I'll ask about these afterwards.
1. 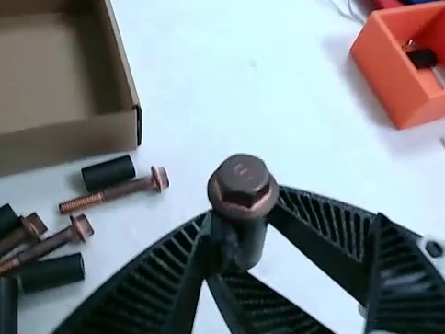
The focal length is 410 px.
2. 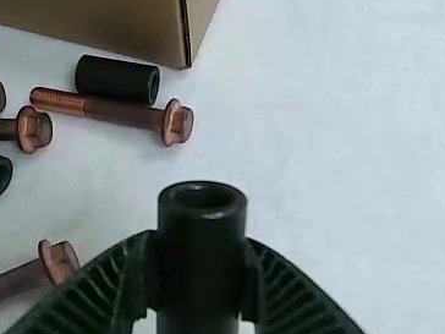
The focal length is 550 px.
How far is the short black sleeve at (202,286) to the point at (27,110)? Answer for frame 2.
around 13.8 cm
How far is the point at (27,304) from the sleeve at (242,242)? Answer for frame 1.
around 19.0 cm
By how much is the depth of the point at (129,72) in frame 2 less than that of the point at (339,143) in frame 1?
12.0 cm
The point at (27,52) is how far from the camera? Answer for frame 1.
around 34.4 cm
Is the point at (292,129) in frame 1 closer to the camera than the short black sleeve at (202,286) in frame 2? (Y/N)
N
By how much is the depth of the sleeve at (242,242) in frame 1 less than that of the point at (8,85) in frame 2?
12.6 cm
